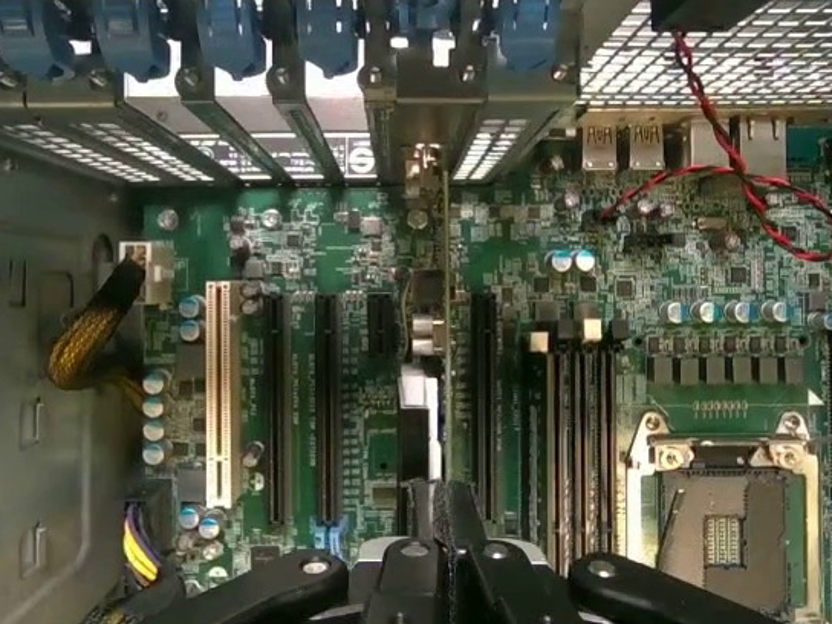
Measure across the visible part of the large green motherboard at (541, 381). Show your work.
Real span ≈ 27.5 cm
Opposite edges: (145, 355), (829, 401)
Span in the image = √((829 − 145)² + (401 − 355)²) = 686 px
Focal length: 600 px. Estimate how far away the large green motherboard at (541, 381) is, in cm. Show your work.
Distance = focal length × real span / span in the image = 600 × 27.5 / 686 = 24.1 cm
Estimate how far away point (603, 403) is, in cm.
23.7
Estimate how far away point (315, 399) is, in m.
0.239
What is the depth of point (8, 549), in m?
0.171
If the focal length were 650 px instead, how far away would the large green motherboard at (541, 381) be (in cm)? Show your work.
Distance = focal length × real span / span in the image = 650 × 27.5 / 686 = 26.1 cm
